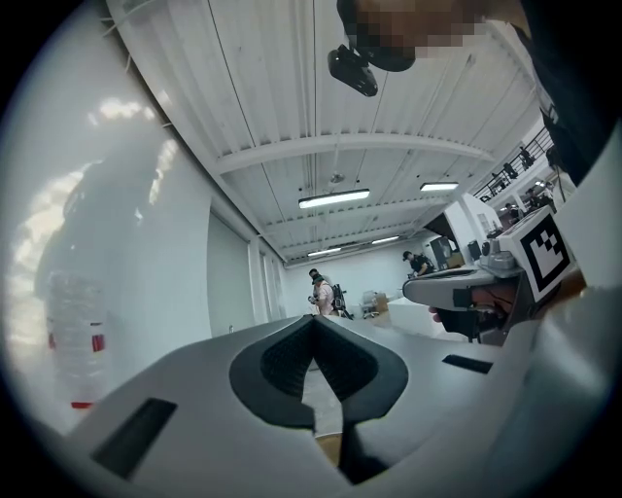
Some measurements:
point [446, 205] distance from viewpoint:
379 cm
point [345, 282]/point [349, 156] closer to camera:
point [349, 156]
point [264, 306] camera distance:
274 cm
viewer distance to point [239, 304]:
210 cm
point [215, 174] camera depth:
144 cm
measured depth of point [355, 302]:
476 cm
